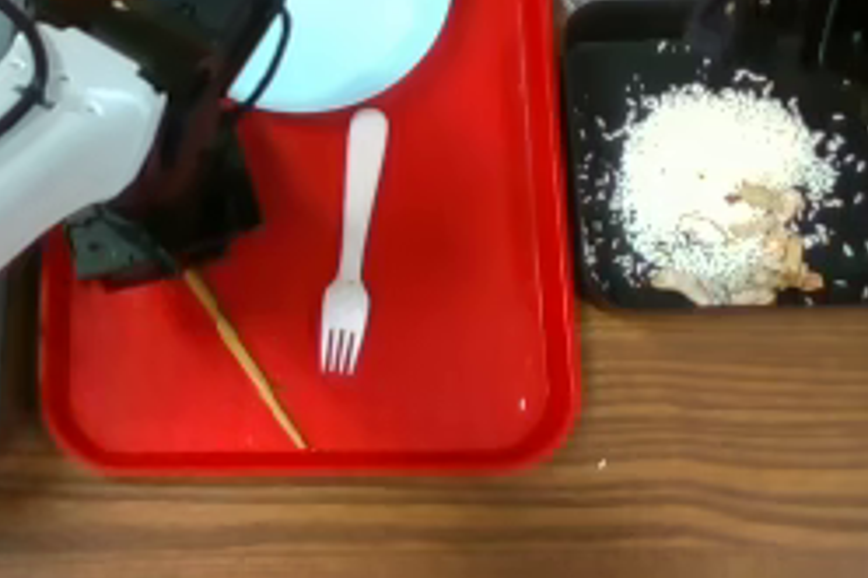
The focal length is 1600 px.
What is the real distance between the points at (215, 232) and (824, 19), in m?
0.32
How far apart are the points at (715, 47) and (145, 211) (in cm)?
27.4
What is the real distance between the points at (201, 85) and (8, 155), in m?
0.13
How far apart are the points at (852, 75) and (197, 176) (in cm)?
29.8
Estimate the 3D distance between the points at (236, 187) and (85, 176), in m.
0.23
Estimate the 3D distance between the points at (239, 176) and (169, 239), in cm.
5.4
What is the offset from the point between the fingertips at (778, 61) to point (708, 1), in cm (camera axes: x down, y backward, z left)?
-2.3, 3.3, 4.2
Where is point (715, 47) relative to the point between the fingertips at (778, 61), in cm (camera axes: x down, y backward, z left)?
-0.1, 6.6, 4.9
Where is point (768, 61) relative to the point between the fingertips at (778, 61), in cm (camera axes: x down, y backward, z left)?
0.7, 8.7, 3.5
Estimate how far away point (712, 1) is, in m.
0.69
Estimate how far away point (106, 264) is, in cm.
81.0
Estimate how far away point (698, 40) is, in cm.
68.8
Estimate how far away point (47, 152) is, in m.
0.56
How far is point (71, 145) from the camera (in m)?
0.57
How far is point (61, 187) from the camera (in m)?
0.58
